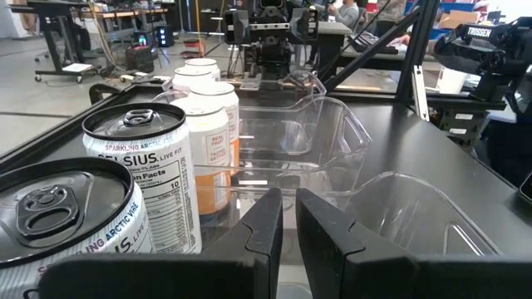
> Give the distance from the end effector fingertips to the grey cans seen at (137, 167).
It measures 0.085 metres.
